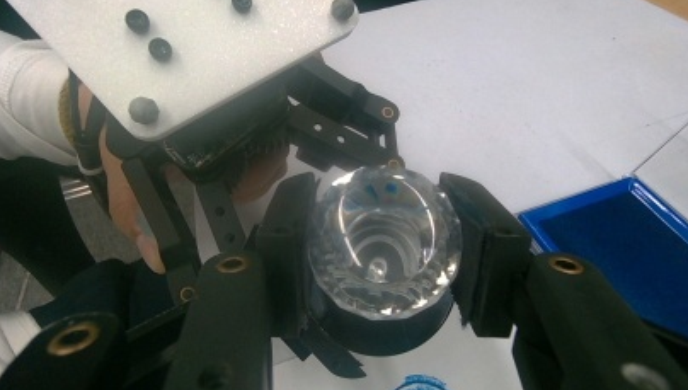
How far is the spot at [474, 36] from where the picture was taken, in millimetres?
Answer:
Estimated at 378 millimetres.
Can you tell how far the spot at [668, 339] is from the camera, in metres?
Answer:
The spot at [668, 339] sits about 0.061 metres away.
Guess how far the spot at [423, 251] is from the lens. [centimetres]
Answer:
8.4 centimetres or so.
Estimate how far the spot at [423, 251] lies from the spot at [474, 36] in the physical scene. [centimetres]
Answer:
roughly 36.1 centimetres
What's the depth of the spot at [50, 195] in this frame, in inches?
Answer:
About 14.2 inches.
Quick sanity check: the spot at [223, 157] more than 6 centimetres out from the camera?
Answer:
Yes.
